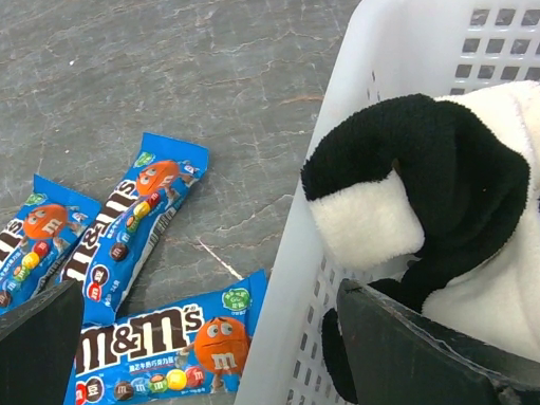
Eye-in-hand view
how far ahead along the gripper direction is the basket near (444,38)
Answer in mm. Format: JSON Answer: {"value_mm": 127}
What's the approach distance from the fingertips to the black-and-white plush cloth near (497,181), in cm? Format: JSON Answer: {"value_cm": 3.9}
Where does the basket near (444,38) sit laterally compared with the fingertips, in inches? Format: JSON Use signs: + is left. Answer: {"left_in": -4.3}
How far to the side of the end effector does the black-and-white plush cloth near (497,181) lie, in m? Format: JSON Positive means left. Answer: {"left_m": -0.105}
